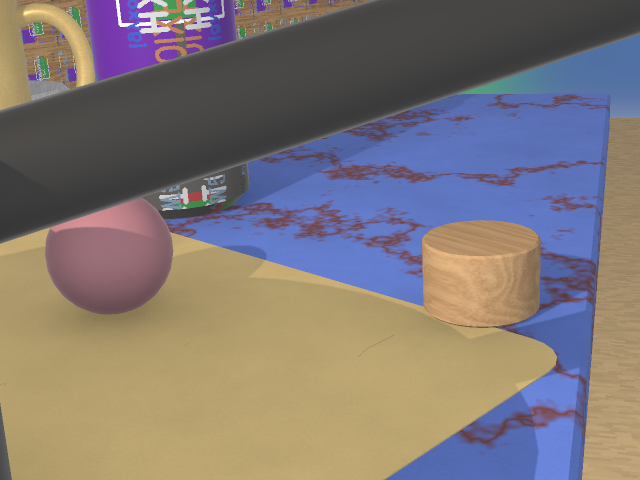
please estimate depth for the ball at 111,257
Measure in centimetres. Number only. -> 30.4
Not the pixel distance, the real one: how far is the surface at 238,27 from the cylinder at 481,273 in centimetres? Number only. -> 413.4
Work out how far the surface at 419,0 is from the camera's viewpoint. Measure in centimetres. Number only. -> 17.5
